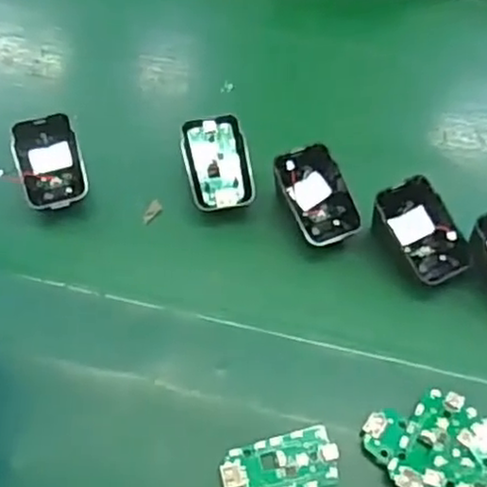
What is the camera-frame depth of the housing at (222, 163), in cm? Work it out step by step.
Edges: (208, 118), (226, 209)
Real size across the view ≈ 6.7 cm
Size in pixels = √((226 − 208)² + (209 − 118)²) = 93 px
Focal length ≈ 690 px
Depth = focal length × real size / size in pixels = 690 × 6.7 / 93 = 49.7 cm
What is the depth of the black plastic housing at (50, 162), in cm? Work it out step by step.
Edges: (34, 118), (61, 209)
Real size across the view ≈ 6.8 cm
Size in pixels = √((61 − 34)² + (209 − 118)²) = 95 px
Depth = focal length × real size / size in pixels = 690 × 6.8 / 95 = 49.4 cm
